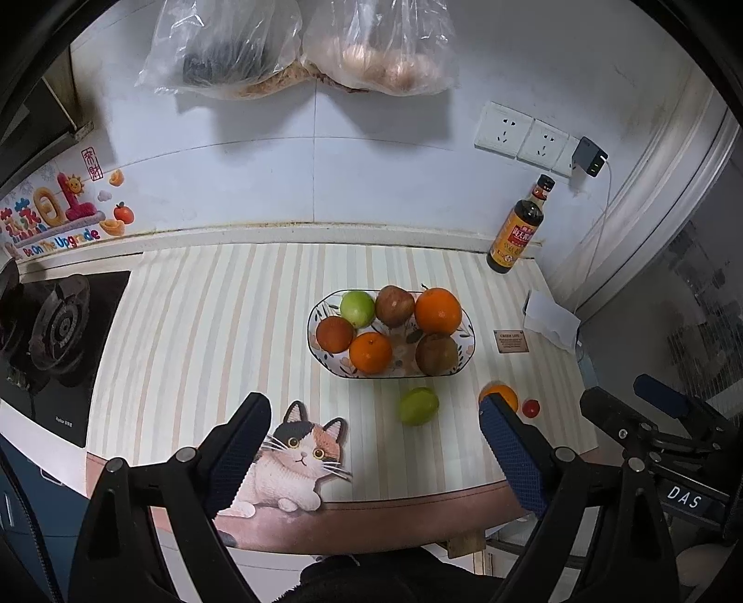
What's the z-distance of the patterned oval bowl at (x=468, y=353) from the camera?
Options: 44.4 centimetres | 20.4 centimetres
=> 44.4 centimetres
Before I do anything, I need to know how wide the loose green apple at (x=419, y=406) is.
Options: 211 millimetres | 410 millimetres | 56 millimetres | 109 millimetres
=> 56 millimetres
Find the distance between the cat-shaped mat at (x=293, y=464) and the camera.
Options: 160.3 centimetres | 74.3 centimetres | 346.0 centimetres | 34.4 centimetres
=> 34.4 centimetres
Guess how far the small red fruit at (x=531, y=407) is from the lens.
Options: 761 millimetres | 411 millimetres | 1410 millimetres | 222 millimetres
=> 411 millimetres
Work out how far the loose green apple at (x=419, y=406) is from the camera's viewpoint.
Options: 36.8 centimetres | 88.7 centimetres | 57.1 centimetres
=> 36.8 centimetres
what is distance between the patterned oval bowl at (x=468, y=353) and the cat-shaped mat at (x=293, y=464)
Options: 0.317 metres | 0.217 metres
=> 0.317 metres
